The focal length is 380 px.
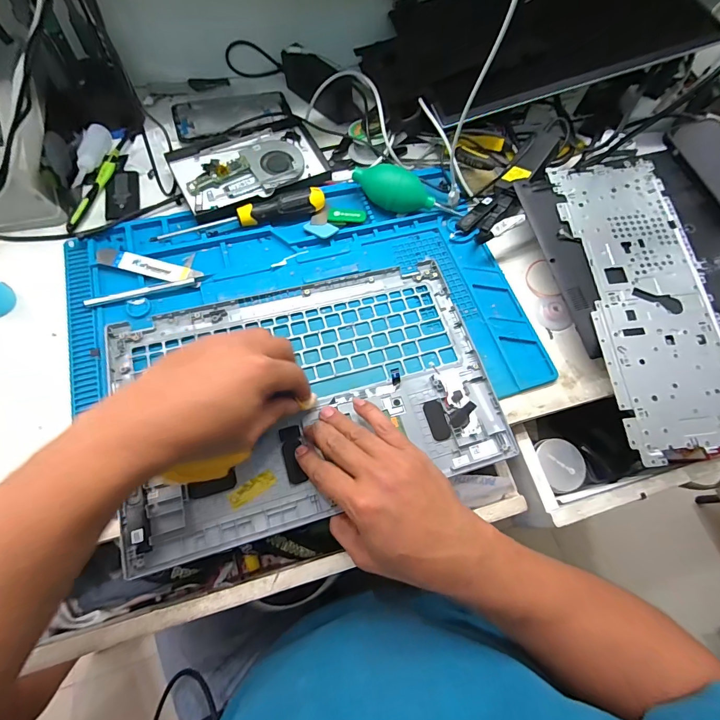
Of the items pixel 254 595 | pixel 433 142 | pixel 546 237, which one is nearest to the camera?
pixel 254 595

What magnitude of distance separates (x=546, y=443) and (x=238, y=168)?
488 millimetres

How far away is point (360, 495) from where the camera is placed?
28.2cm

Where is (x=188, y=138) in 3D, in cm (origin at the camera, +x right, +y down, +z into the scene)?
(-22.6, -29.3, 50.2)

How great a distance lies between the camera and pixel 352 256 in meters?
0.451

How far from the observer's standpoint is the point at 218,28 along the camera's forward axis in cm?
52.2

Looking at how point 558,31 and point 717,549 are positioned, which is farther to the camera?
point 717,549

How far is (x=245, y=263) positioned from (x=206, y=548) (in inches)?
11.54

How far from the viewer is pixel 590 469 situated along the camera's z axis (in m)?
0.462

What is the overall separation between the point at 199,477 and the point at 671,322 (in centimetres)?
49.2

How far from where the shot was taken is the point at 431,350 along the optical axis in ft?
1.351

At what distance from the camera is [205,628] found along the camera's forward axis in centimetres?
47.2

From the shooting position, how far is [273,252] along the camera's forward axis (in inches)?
17.66

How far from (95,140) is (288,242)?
10.95 inches

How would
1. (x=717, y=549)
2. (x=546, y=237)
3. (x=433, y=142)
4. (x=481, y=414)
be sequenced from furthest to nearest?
1. (x=717, y=549)
2. (x=433, y=142)
3. (x=546, y=237)
4. (x=481, y=414)

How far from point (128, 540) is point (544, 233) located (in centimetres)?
51.7

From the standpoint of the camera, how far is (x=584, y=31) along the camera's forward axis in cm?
54.3

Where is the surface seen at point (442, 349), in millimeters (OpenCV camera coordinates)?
(90, -11, 413)

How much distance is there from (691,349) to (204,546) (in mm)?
506

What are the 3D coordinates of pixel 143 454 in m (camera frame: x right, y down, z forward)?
(-0.129, 0.057, 0.228)

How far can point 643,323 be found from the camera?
40.0 centimetres

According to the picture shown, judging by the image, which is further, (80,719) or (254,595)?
(80,719)

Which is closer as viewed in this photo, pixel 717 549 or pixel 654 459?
pixel 654 459
